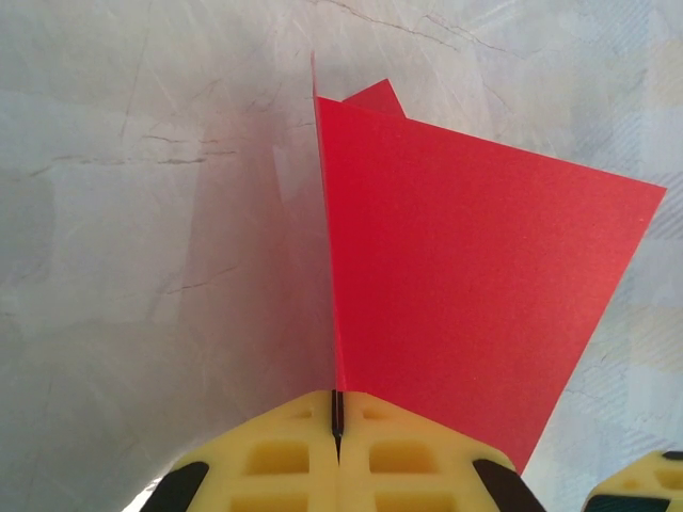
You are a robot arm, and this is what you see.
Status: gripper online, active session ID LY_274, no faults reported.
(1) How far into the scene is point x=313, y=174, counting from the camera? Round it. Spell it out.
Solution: eleven centimetres
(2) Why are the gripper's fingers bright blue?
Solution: They aren't blue; the gripper's fingers are yellow with black parts.
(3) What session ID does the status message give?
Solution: LY_274
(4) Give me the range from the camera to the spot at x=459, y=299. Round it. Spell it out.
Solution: thirteen centimetres
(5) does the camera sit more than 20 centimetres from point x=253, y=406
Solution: no
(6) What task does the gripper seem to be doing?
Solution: It seems to be holding or folding a piece of red paper or card.
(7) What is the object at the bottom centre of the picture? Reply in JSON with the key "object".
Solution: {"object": "yellow gripper fingers"}
